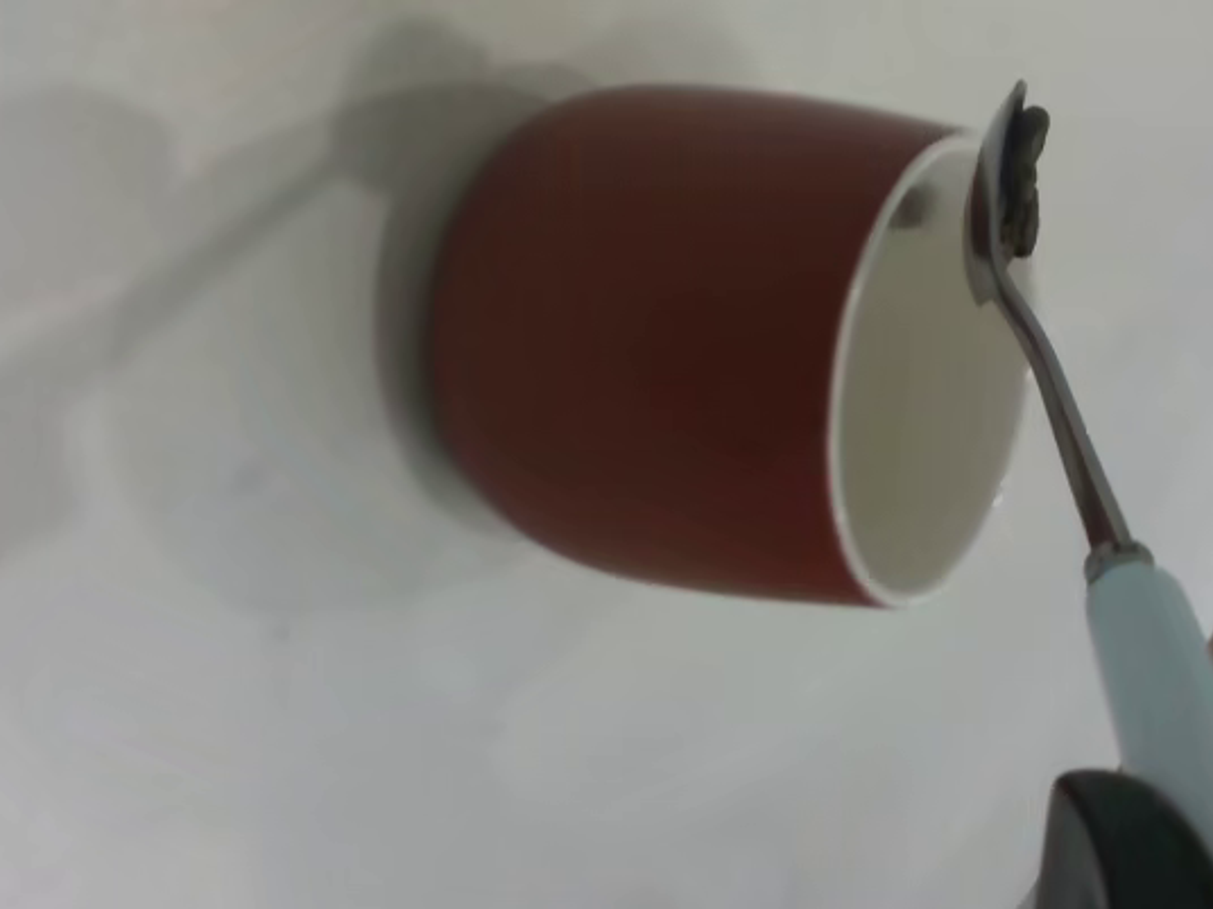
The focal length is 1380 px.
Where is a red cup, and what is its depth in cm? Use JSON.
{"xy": [693, 283], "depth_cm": 21.9}
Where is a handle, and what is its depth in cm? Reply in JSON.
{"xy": [1177, 729], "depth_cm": 11.8}
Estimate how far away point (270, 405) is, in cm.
23.8
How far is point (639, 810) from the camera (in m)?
0.358
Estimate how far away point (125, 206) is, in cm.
20.9
